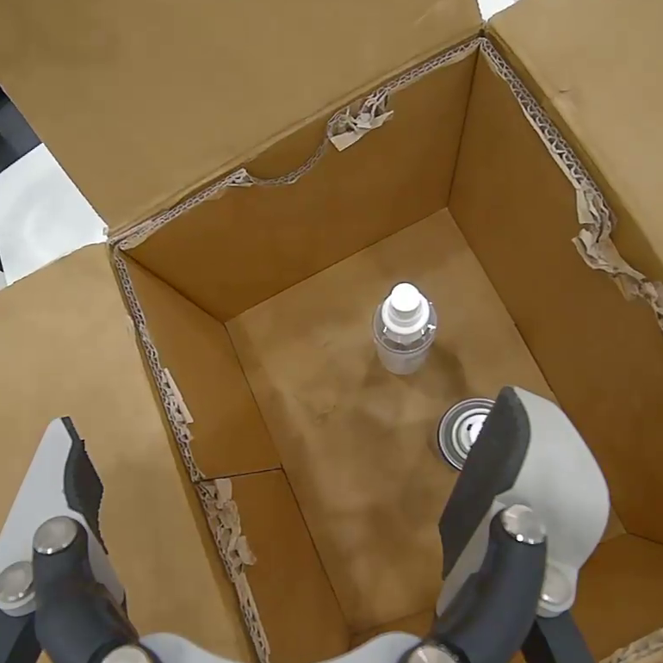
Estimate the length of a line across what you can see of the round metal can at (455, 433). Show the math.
Real span ≈ 4.2 cm
Edges: (443, 459), (474, 398)
Span in the image = √((474 - 443)² + (459 - 398)²) = 68 px
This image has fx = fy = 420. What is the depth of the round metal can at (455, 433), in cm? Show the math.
Distance from the camera = focal length · real span / span in the image = 420 · 4.2 / 68 = 25.9 cm
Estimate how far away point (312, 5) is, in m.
0.190
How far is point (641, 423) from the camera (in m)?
0.211
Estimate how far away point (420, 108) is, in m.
0.240
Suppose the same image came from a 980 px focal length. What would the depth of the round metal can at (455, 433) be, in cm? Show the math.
Distance from the camera = focal length · real span / span in the image = 980 · 4.2 / 68 = 60.5 cm
